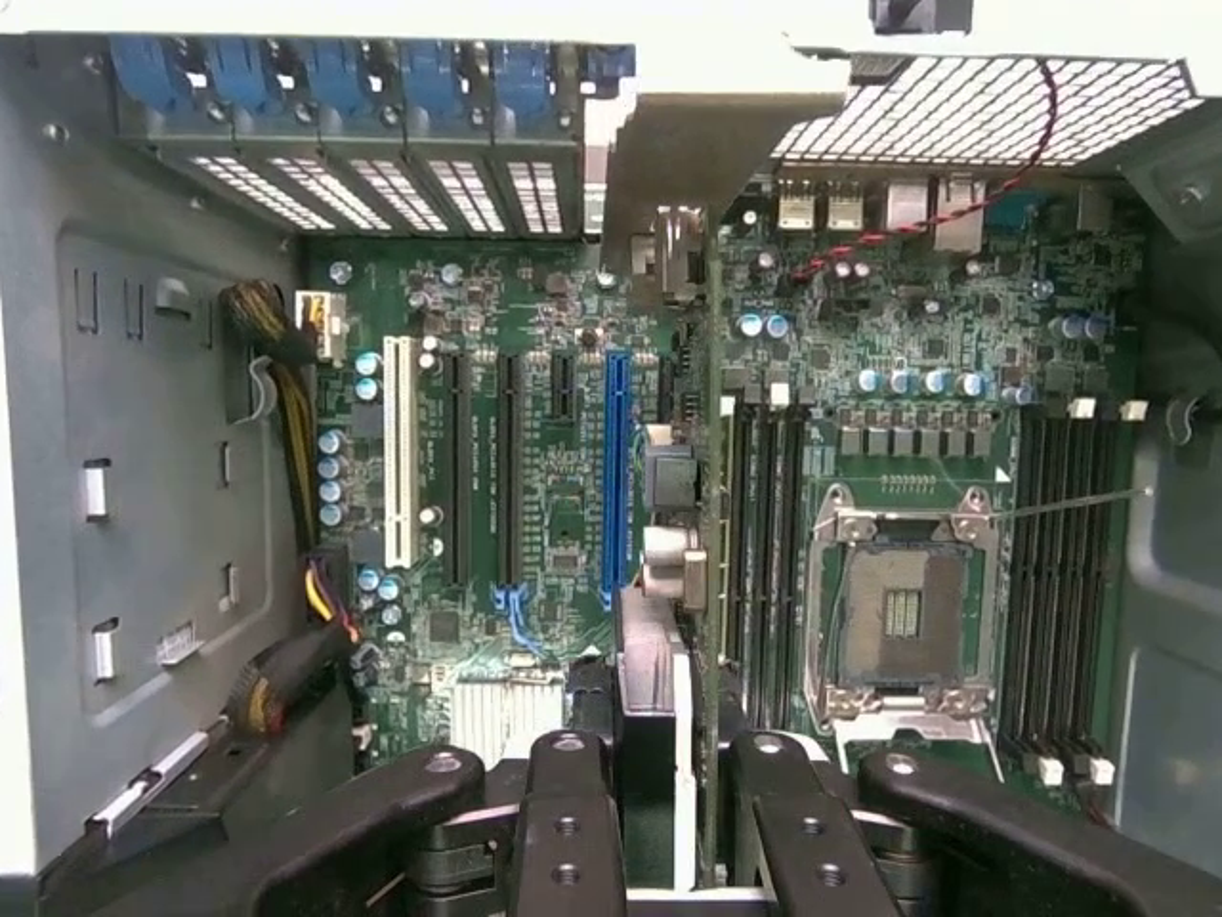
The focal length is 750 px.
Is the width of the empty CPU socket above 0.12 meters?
no
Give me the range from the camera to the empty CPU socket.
0.302 meters
